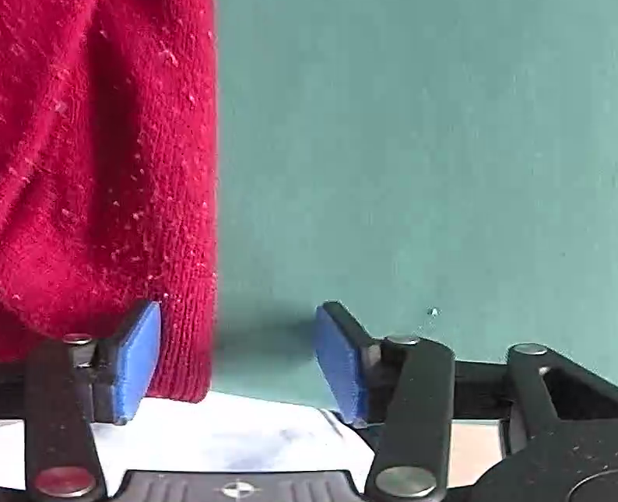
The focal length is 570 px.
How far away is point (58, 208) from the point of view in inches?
6.40

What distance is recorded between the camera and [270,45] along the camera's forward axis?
16.3 centimetres

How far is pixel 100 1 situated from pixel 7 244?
0.272 ft

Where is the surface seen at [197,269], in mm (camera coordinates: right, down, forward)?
(-31, 5, 156)

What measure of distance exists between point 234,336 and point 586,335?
0.094 metres

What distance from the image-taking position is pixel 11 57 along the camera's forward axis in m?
0.167

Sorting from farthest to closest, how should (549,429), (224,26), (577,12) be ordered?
1. (224,26)
2. (577,12)
3. (549,429)

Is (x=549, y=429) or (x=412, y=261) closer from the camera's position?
(x=549, y=429)

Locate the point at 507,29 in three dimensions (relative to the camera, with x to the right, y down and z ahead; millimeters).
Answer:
(57, -60, 145)

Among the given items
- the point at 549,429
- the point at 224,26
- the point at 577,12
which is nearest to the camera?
the point at 549,429

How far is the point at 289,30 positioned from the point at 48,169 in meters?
0.085

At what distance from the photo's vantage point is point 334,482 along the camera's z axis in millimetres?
62

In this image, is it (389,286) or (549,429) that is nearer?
(549,429)

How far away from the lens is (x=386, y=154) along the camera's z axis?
15.3 cm

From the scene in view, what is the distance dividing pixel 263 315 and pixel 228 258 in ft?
0.066

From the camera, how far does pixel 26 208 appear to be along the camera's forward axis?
160 mm

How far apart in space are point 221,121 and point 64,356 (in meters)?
0.100

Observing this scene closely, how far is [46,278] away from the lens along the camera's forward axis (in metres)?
0.153

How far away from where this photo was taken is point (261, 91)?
0.163 metres

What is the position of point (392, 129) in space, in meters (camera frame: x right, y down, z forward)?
(0.023, -0.033, 0.153)

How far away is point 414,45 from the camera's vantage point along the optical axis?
152 mm
